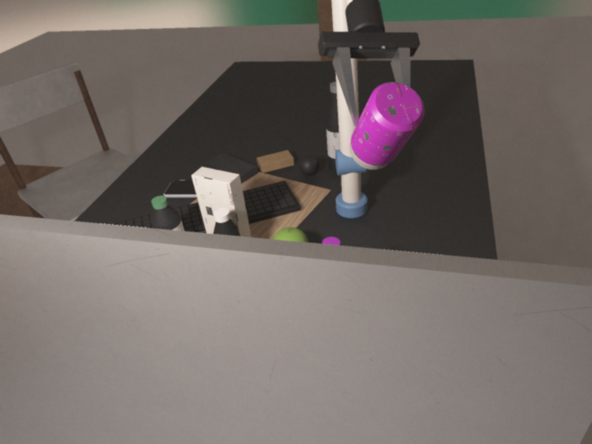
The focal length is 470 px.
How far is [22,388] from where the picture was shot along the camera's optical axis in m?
0.712

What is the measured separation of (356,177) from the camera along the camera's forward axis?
1.040 metres

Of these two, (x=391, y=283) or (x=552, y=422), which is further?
(x=552, y=422)

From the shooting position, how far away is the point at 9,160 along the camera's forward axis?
182.5cm

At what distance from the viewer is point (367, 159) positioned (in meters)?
0.660

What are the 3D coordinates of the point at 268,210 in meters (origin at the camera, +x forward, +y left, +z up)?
(1.114, 0.064, 0.027)

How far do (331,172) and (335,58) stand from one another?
60.1cm

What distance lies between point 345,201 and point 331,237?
30.3 centimetres

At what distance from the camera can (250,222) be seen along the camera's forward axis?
1102 millimetres

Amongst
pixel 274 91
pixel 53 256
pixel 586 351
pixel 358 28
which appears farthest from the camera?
pixel 274 91

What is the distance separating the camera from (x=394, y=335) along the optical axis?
0.431 metres

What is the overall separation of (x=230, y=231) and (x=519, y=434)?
586 millimetres

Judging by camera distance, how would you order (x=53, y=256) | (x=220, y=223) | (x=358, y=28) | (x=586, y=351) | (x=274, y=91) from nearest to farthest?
1. (x=586, y=351)
2. (x=53, y=256)
3. (x=358, y=28)
4. (x=220, y=223)
5. (x=274, y=91)

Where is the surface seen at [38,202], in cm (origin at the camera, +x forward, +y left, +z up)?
(180.9, 99.0, 7.6)

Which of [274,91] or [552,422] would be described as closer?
[552,422]

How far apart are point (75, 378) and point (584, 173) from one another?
256.9cm

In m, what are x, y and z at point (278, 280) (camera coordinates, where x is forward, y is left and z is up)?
(0.424, 0.016, -0.052)

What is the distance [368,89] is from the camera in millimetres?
1695

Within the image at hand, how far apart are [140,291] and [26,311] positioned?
189 mm

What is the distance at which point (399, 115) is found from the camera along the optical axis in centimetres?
58.0

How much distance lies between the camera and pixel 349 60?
65.5 cm

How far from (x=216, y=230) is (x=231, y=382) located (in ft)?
1.308
